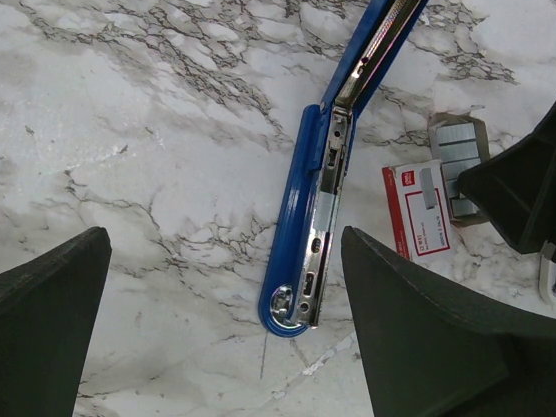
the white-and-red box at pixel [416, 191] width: 4 cm
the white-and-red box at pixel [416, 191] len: 6 cm
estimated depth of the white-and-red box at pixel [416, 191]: 29 cm
